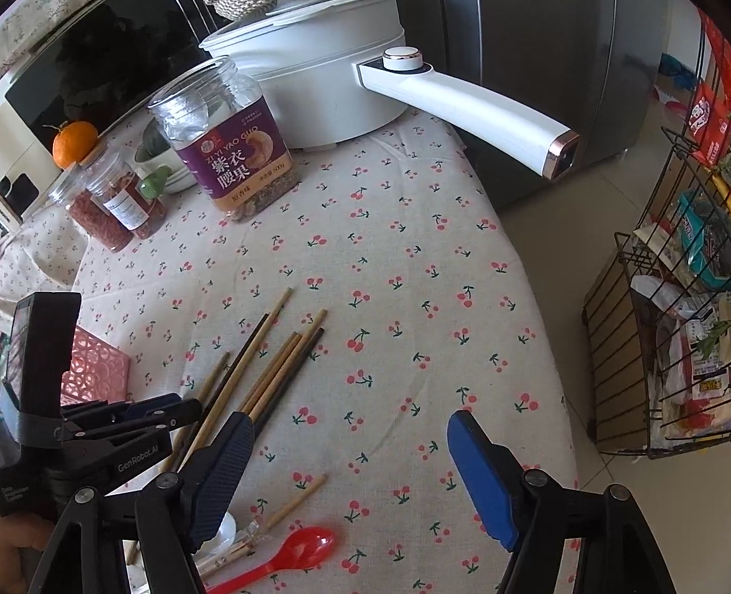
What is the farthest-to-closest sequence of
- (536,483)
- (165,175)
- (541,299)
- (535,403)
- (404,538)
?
1. (541,299)
2. (165,175)
3. (535,403)
4. (404,538)
5. (536,483)

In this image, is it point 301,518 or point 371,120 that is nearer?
point 301,518

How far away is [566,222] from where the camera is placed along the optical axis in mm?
610

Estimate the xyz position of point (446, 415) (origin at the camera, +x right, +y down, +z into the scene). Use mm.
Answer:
(52, 74, 187)

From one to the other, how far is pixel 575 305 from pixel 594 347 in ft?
0.400

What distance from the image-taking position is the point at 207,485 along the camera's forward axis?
2.54 inches

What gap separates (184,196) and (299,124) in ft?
0.630

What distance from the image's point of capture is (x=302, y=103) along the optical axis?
10.92 inches

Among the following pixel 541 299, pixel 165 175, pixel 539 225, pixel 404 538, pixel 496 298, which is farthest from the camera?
pixel 539 225

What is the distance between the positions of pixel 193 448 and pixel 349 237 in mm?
219

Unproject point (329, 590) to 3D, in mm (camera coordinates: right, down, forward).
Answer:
(-21, 183, 135)

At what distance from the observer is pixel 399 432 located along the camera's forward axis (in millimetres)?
187

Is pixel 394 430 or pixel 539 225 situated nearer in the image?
pixel 394 430

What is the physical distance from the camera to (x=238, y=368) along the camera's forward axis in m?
0.226

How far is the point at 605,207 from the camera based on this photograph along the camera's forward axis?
0.619 meters

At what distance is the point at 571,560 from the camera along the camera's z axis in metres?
0.115

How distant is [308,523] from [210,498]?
0.137 metres

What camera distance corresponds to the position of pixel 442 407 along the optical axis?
0.190 metres

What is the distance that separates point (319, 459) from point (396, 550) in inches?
3.13

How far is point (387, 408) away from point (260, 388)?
94 mm

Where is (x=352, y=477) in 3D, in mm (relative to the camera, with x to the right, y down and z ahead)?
(-8, 113, 178)

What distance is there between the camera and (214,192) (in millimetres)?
268

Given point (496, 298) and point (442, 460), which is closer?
point (442, 460)
